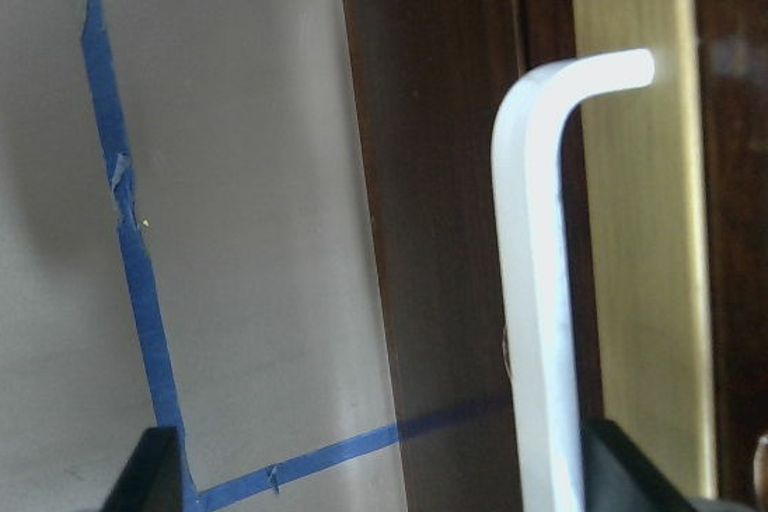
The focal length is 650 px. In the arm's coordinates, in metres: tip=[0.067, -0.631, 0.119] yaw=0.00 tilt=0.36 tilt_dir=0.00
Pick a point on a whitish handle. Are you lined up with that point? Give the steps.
Whitish handle: pixel (530, 286)
Going straight down, the gripper lands at: (251, 312)
Error right in the image ≈ 0.025 m
Error up in the image ≈ 0.041 m
Image right, in the arm's axes = (cos(yaw), sin(yaw)) = (cos(0.00), sin(0.00)) = (1.000, 0.000)
Image up, in the arm's axes = (-sin(yaw), cos(yaw)) = (0.000, 1.000)
Move = error right × image right + error up × image up = 0.025 × (1.000, 0.000) + 0.041 × (0.000, 1.000) = (0.025, 0.041) m
New position = tip + move = (0.067, -0.631) + (0.025, 0.041) = (0.092, -0.590) m
Length of the move = √(0.025² + 0.041²) = 0.048 m
Lined up (within 0.02 m)? 0.048 ≥ 0.02, so no
